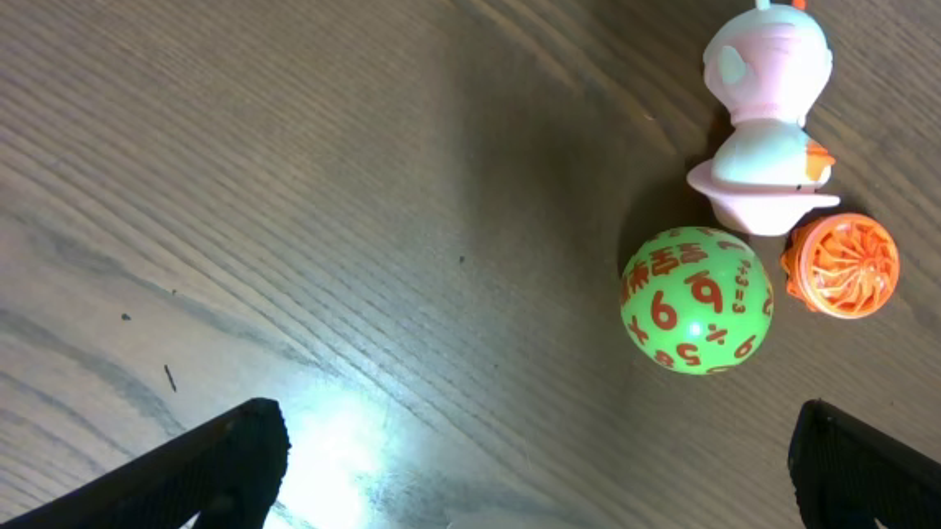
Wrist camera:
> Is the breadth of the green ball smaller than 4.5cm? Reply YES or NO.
NO
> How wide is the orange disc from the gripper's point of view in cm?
5.4
